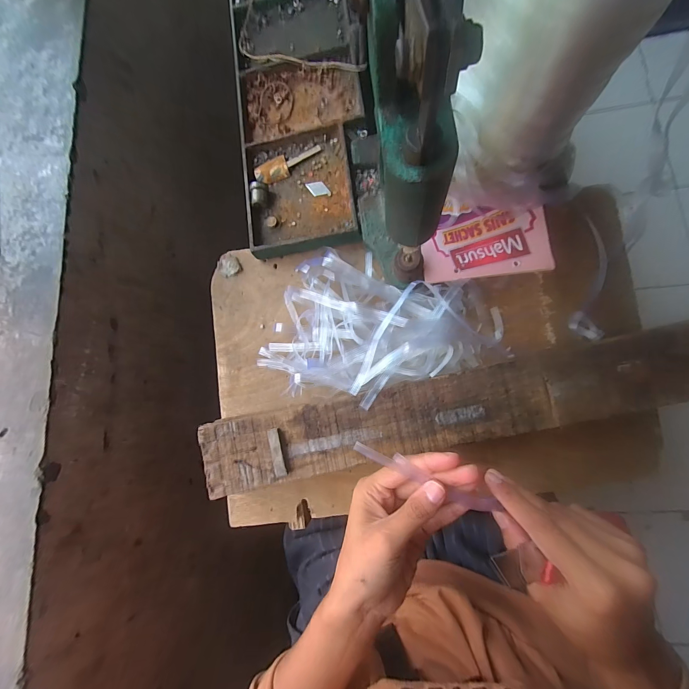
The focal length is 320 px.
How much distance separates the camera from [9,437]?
0.970ft

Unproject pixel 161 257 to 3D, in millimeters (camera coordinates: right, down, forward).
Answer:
(-268, -128, 467)

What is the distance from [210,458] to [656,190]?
4.884ft

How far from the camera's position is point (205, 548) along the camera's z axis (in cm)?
50.1

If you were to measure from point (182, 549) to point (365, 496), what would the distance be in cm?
37.3

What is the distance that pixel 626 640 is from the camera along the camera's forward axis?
0.190 m

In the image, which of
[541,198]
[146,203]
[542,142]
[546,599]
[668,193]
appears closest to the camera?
[546,599]

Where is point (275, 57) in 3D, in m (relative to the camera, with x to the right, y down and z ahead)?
(-0.091, -0.375, 0.417)

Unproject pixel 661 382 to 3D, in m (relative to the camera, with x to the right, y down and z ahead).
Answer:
(0.285, 0.034, 0.287)

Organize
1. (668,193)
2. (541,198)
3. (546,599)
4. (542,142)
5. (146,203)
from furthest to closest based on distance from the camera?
(668,193), (146,203), (541,198), (542,142), (546,599)

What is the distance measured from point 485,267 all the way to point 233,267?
0.939 feet

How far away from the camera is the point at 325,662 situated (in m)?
0.236

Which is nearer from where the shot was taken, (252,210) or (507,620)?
(507,620)

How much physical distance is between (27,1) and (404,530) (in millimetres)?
701

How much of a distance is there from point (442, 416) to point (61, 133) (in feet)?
1.633

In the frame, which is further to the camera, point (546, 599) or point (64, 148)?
point (64, 148)

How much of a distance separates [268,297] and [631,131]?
4.625 feet

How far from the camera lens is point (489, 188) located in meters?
0.323

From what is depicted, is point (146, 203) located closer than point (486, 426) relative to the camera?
No

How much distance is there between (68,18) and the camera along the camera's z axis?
36.7 centimetres

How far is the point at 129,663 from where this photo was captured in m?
0.351

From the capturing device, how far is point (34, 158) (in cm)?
34.2

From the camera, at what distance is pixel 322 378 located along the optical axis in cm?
32.6
